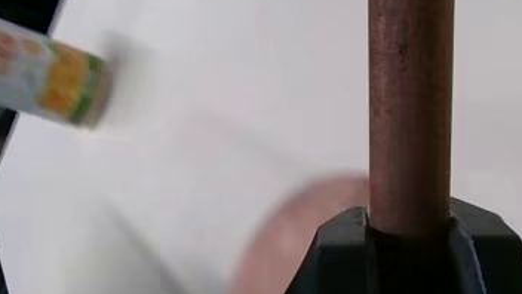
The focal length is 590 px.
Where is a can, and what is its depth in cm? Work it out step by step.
Location: (5, 64)
Endpoints: (15, 110), (42, 35)
Size in the image = √((42 - 15)² + (110 - 35)²) = 80 px
True size ≈ 6.4 cm
Depth = focal length × true size / size in the image = 590 × 6.4 / 80 = 47.2 cm
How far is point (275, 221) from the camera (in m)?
0.257
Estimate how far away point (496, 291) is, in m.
0.069
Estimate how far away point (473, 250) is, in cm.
7.6
